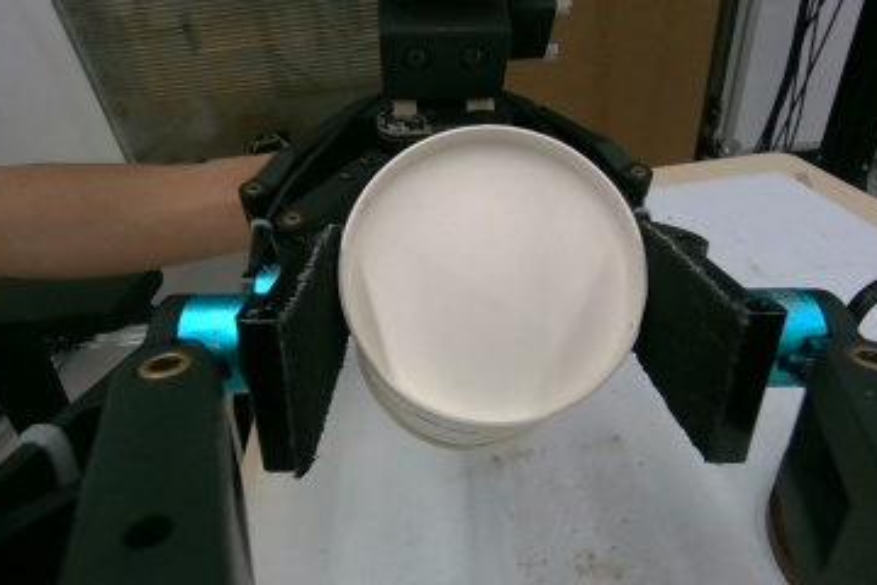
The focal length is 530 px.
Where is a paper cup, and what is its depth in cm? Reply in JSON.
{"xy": [493, 274], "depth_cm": 10.2}
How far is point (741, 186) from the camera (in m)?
0.55
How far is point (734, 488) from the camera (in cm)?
26.9
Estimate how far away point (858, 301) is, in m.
0.19
